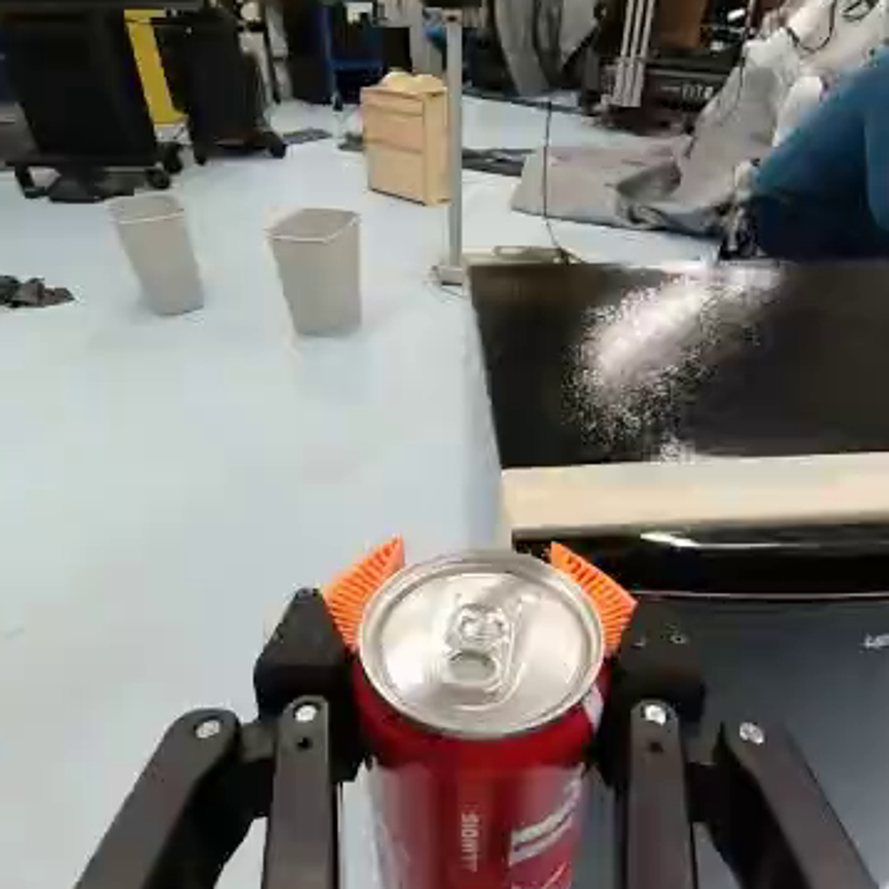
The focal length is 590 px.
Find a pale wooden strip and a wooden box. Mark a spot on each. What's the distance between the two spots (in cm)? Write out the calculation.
Pale wooden strip: at (835, 487), depth ≈ 35.8 cm
Wooden box: at (403, 122), depth ≈ 329.0 cm
Gap across the image ≈ 205.1 cm
Depth gap = 329.0 - 35.8 = 293.2 cm
Distance = √(gap across the image² + depth gap²) = √(205.1² + 293.2²) = 357.8 cm
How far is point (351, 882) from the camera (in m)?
0.88
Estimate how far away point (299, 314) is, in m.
2.19
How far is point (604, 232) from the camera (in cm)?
311.0
